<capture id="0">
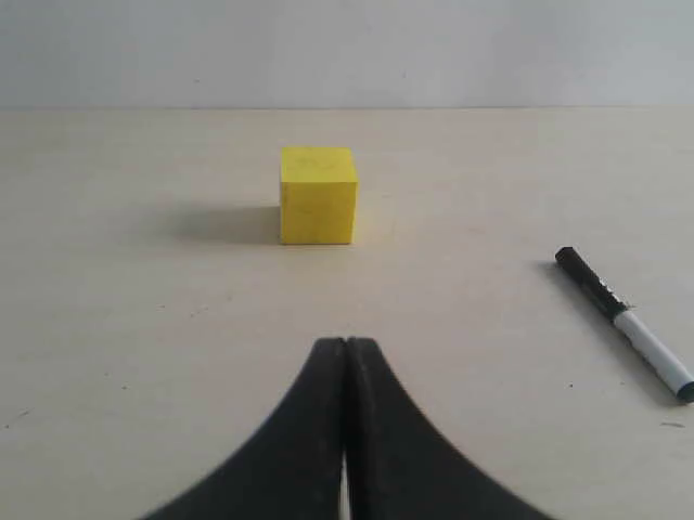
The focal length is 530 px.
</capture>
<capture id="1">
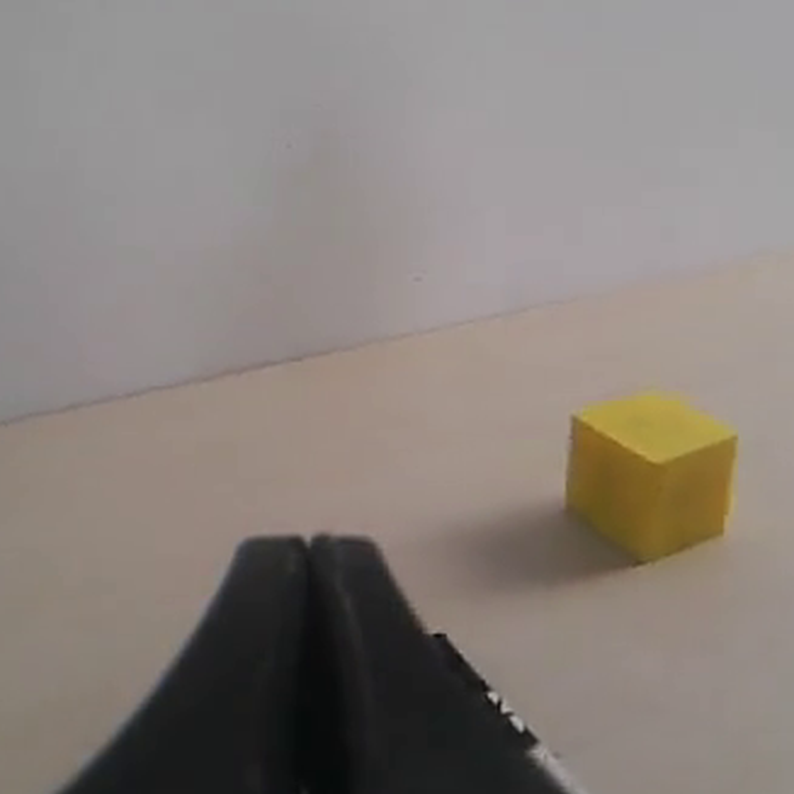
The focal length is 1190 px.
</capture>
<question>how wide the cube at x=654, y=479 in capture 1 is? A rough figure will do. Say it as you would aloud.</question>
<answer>Nine centimetres</answer>
